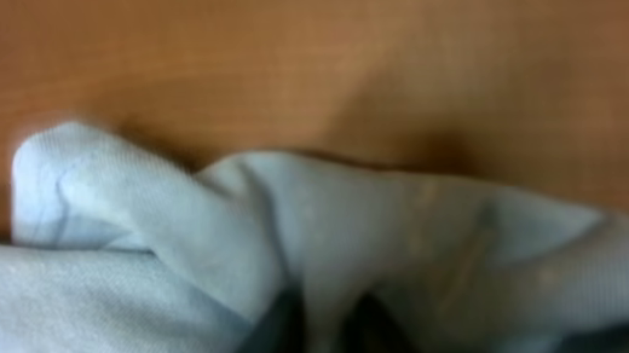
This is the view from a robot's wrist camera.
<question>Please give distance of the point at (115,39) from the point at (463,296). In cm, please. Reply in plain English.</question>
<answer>The Euclidean distance from the point at (115,39) to the point at (463,296) measures 11.3 cm.</answer>
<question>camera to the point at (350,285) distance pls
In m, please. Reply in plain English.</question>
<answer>Relative to the camera, the point at (350,285) sits at a depth of 0.091 m.</answer>
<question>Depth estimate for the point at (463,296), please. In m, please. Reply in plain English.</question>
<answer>Looking through the camera, the point at (463,296) is about 0.090 m away.</answer>
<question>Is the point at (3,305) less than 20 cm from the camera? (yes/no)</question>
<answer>yes</answer>
